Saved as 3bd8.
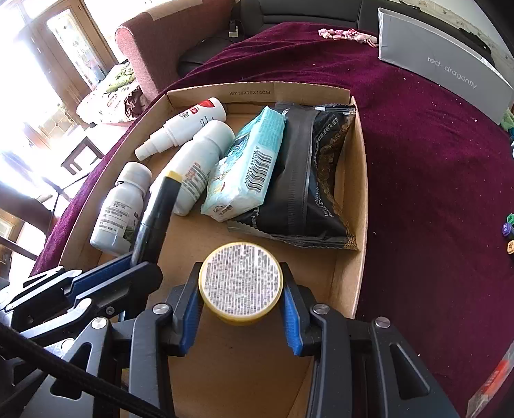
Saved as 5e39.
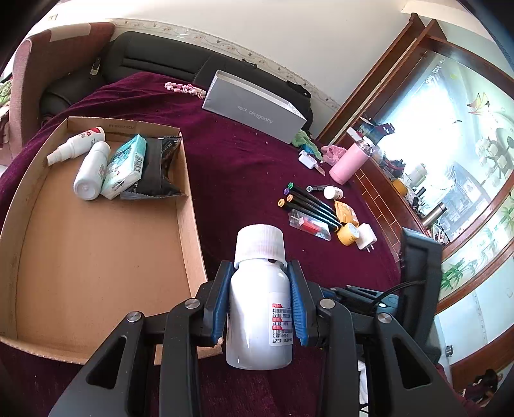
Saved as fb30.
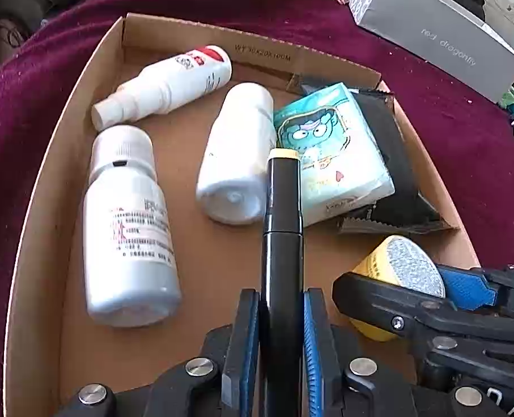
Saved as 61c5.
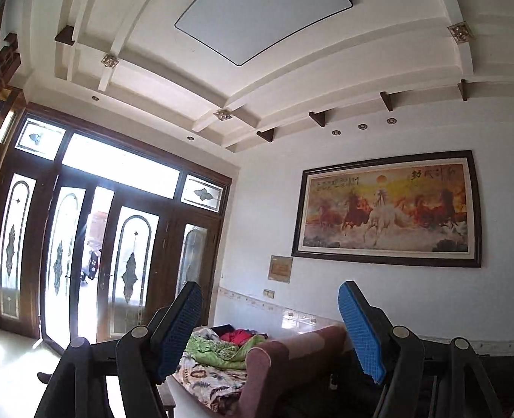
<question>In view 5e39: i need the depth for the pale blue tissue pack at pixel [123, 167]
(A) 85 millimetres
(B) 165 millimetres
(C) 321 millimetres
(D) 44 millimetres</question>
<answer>B</answer>
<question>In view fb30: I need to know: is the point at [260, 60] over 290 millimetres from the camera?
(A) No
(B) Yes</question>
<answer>A</answer>
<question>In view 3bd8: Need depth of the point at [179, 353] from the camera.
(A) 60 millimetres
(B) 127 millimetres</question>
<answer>A</answer>
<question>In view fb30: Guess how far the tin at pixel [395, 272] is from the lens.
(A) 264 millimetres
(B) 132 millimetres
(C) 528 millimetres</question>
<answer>B</answer>
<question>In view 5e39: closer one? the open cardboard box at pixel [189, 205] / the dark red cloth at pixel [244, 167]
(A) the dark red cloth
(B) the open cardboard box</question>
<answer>B</answer>
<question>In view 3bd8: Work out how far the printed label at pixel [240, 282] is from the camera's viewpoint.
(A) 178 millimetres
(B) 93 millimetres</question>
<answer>B</answer>
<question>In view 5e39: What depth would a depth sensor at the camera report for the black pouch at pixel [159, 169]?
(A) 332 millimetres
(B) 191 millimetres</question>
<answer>B</answer>
